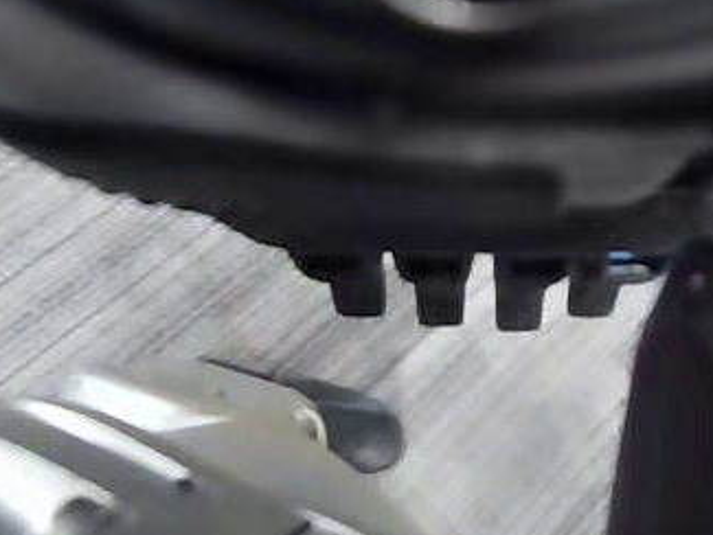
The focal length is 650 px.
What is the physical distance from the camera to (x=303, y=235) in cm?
8.3

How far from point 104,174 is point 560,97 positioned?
4.1cm

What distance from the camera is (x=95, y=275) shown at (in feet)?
1.990

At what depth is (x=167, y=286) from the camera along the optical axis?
607 mm

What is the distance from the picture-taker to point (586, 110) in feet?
0.153

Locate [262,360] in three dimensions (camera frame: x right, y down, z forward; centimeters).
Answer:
(-8.2, 8.5, 60.1)

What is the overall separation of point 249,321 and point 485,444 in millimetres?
245

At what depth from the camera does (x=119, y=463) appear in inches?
5.60

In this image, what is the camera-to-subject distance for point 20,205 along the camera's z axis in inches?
24.11

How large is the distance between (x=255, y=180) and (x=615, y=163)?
3.1 cm

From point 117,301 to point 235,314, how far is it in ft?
0.314

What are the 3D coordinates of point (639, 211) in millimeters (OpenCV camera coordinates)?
(26, -5, 58)

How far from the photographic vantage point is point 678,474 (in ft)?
0.165

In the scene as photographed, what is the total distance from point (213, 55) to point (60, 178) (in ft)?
2.021

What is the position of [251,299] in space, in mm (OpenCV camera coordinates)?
(-91, 31, 608)

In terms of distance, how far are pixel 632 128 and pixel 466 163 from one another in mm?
13

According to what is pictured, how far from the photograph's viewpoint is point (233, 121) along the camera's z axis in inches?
2.15

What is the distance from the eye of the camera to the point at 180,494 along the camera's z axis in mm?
129
